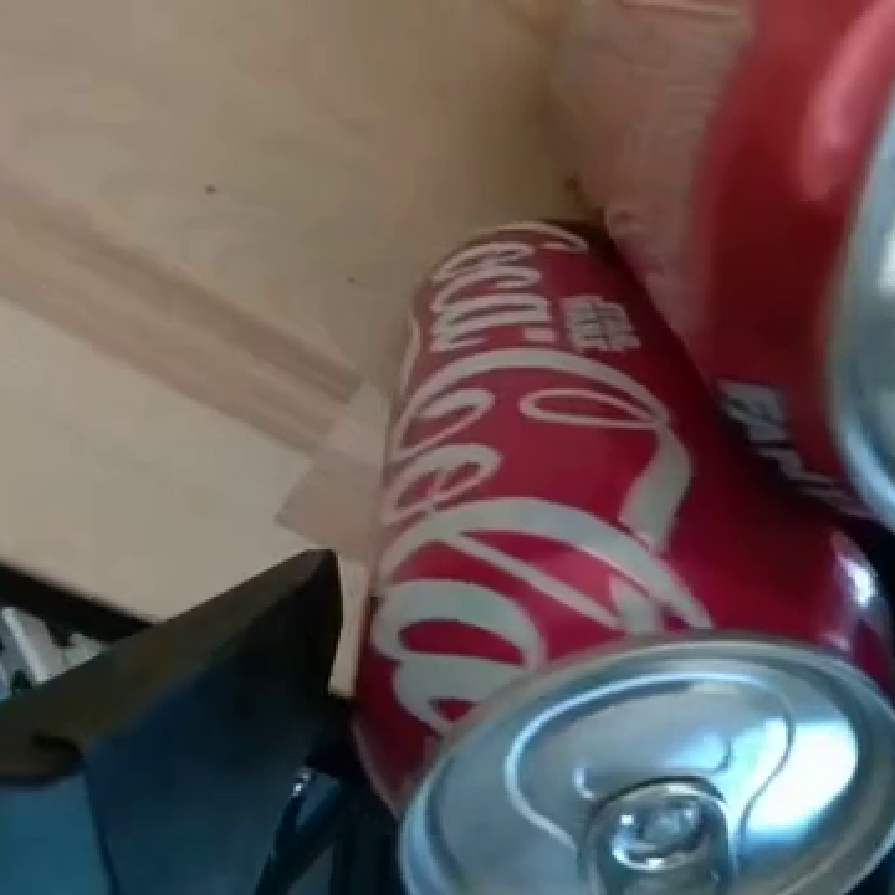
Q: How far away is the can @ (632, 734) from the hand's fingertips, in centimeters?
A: The distance from the fingertips to the can @ (632, 734) is 3.4 cm.
